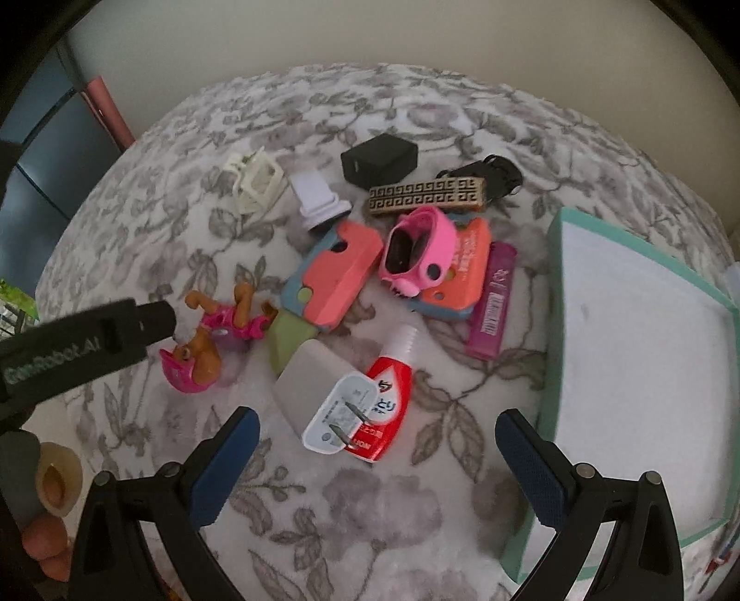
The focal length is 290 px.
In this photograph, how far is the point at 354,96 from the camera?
283 mm

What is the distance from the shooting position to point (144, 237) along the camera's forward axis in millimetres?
229

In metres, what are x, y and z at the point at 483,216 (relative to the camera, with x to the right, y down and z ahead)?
(0.080, -0.081, 0.190)

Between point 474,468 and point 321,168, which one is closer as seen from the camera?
point 474,468

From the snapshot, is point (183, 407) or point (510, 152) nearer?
point (183, 407)

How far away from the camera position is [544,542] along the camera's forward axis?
107 millimetres

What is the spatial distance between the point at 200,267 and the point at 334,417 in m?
0.172

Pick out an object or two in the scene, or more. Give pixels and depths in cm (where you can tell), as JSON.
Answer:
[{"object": "toy dog", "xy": [203, 351], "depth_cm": 14.4}, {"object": "white charger", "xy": [323, 407], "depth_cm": 11.3}, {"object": "empty teal-rimmed box", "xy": [647, 370]}, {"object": "red-white bottle", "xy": [388, 393], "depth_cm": 13.5}]

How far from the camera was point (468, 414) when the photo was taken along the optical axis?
14.4cm

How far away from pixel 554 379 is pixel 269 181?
0.834ft

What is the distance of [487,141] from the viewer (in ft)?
0.733

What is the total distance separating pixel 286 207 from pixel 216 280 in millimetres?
82

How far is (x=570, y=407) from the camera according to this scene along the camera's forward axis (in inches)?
5.29

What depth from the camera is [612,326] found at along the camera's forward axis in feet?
0.483

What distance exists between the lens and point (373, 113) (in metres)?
0.238

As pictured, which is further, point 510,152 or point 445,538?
point 510,152

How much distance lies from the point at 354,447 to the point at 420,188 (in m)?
0.154

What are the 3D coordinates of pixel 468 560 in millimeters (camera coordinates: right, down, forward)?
(52, 131, 112)
